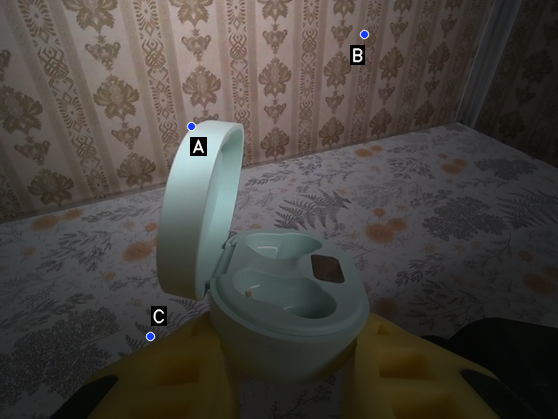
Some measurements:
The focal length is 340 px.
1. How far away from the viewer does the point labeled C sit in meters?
0.387 m
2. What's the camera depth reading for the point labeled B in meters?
0.680 m
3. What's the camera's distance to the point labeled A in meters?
0.631 m
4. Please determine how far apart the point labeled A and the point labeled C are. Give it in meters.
0.388 m
